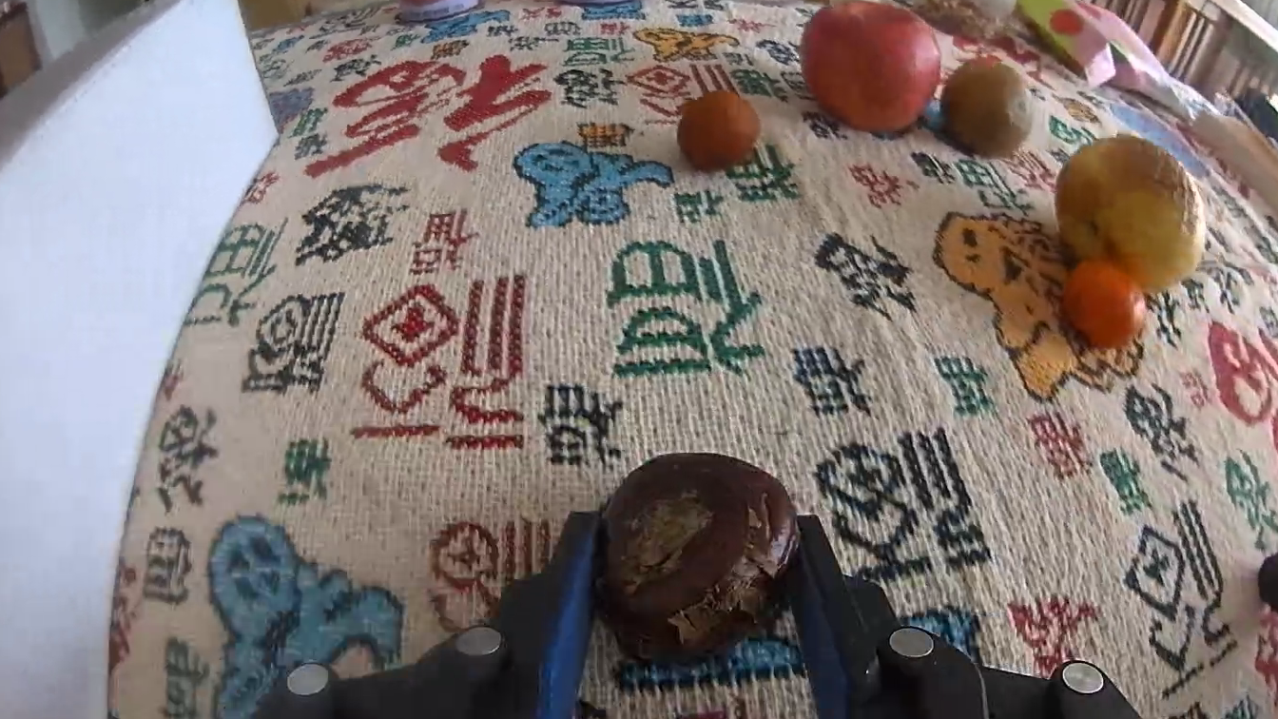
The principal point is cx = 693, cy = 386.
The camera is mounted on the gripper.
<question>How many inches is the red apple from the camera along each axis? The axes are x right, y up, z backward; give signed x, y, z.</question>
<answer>(3.0, 5.3, -8.3)</answer>
